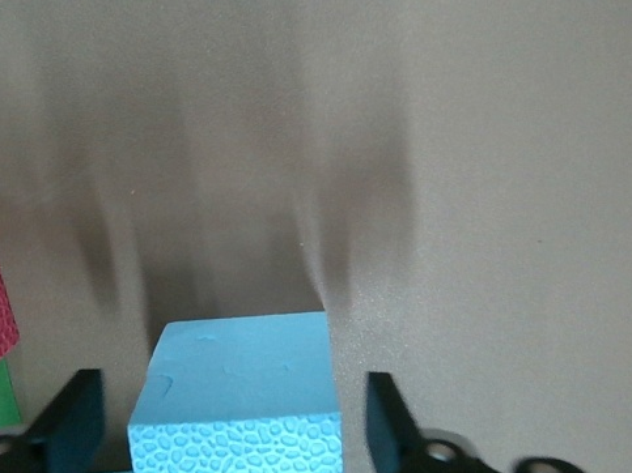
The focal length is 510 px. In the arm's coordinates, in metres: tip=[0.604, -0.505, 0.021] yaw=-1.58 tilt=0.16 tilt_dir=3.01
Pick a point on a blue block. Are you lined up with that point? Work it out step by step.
Blue block: pixel (242, 420)
Where the gripper would land: (234, 406)
Offset right in the picture ≈ 0.006 m
Offset up in the picture ≈ 0.020 m (measured parallel to the ground, though from here the point appears below the landing spot)
Picture right, in the arm's axes = (cos(yaw), sin(yaw)) = (cos(-1.58), sin(-1.58)) = (-0.009, -1.000)
Picture up, in the arm's axes = (-sin(yaw), cos(yaw)) = (1.000, -0.009)
Move = offset right × picture right + offset up × picture up = 0.006 × (-0.009, -1.000) + 0.020 × (1.000, -0.009) = (0.020, -0.006) m
New position = tip + move = (0.604, -0.505) + (0.020, -0.006) = (0.624, -0.511) m
Length of the move = √(0.020² + (-0.006)²) = 0.021 m
Lined up (within 0.02 m)? 0.021 ≥ 0.02, so no
